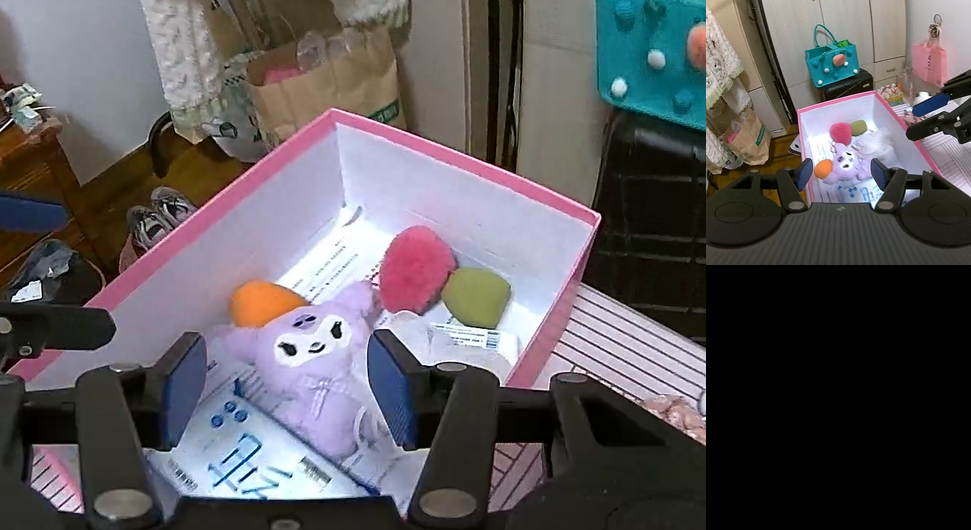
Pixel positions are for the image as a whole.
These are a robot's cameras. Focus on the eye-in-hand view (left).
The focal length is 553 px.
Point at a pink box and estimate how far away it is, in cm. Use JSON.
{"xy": [456, 164], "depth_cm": 33.6}
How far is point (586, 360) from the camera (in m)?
0.327
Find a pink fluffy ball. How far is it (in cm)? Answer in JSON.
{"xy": [416, 269], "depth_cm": 36.5}
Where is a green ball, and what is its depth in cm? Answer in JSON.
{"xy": [478, 293], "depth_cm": 34.5}
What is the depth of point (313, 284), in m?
0.420
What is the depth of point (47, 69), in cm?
133.7
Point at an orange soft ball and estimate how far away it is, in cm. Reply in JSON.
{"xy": [265, 302], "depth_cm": 37.0}
